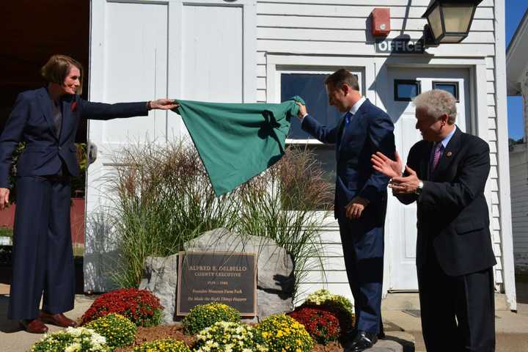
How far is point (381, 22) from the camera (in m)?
5.277
